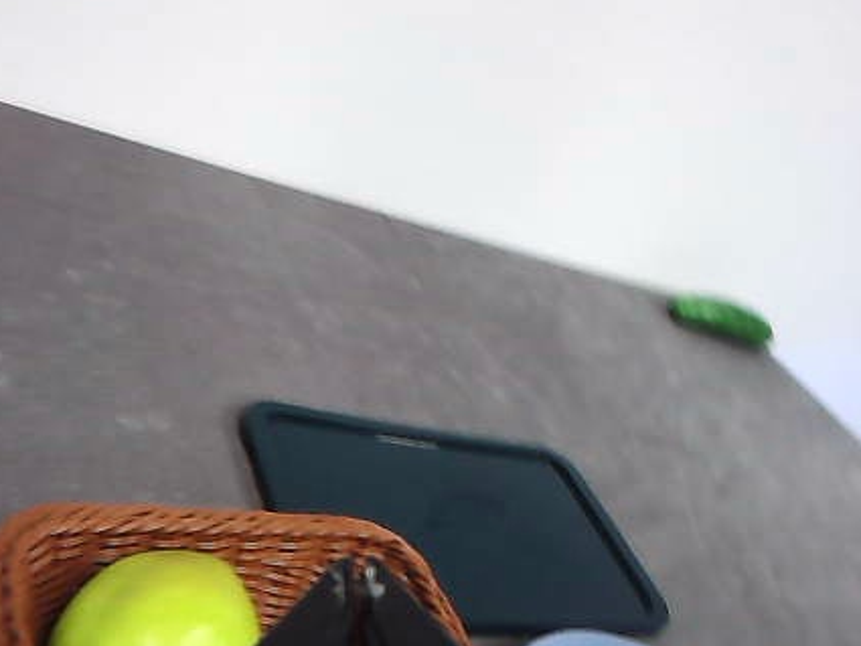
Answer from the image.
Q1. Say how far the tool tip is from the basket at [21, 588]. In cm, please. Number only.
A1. 21.2

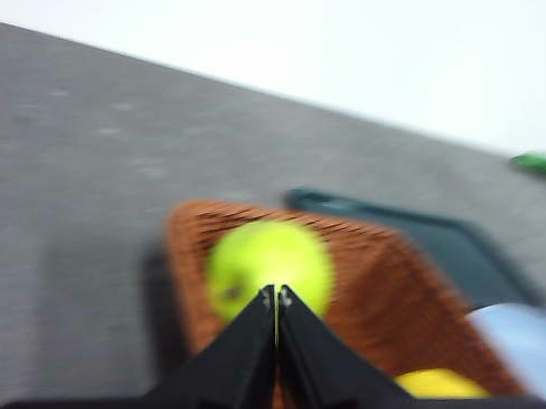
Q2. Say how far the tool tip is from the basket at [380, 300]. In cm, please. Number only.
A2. 25.7

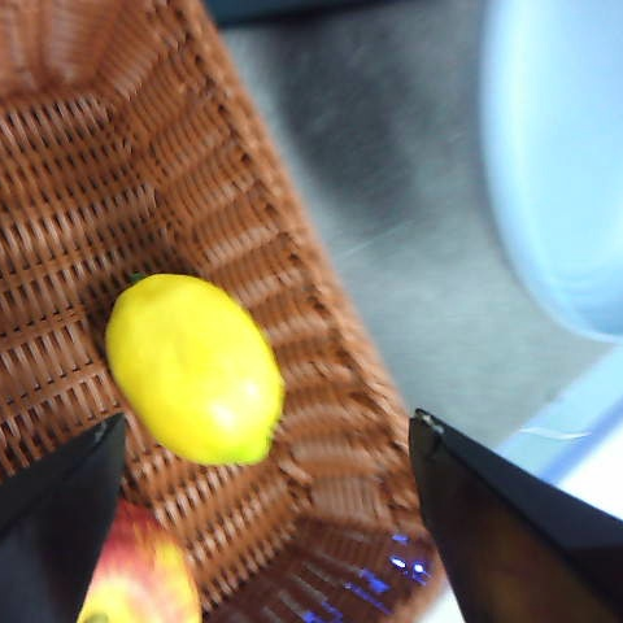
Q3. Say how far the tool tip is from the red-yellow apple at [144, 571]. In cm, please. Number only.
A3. 7.5

